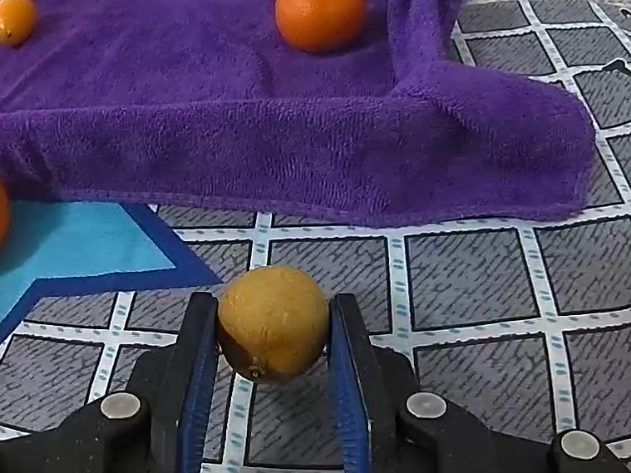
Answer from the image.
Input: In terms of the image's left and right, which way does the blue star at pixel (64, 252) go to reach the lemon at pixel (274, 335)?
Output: right
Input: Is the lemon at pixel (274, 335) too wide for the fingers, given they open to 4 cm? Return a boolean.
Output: False
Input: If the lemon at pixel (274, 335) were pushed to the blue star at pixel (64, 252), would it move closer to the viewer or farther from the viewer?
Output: farther
